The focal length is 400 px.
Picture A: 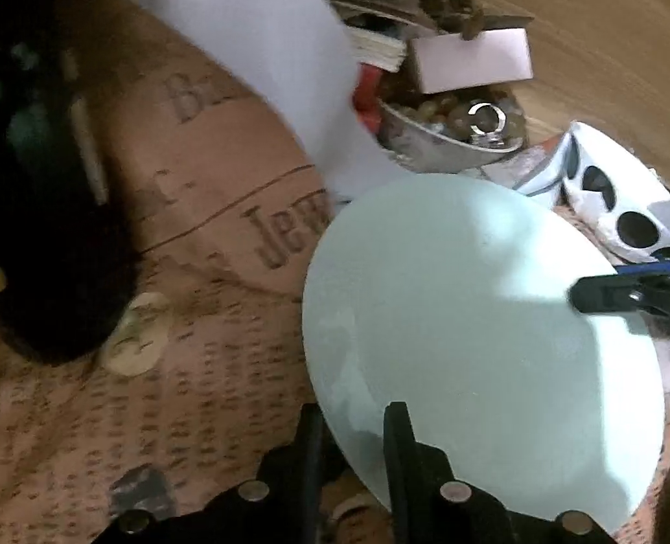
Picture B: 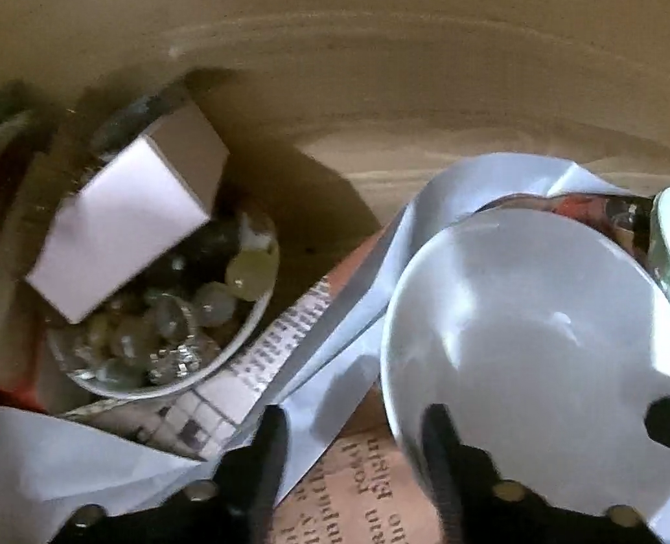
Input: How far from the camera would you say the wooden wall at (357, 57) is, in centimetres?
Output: Looks like 15.2 cm.
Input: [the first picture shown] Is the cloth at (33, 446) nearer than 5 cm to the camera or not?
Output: no
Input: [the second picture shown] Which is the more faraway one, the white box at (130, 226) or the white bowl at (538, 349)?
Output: The white bowl is further away.
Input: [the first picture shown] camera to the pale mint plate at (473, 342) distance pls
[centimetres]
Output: 16.3 cm.
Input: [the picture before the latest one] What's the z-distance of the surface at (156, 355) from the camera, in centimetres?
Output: 12.9 cm.
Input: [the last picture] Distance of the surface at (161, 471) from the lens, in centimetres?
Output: The depth is 12.9 cm.
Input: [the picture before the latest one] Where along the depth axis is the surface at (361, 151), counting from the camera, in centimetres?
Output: The camera is 19.0 cm from the surface at (361, 151).
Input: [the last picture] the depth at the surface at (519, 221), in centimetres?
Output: 15.2 cm.
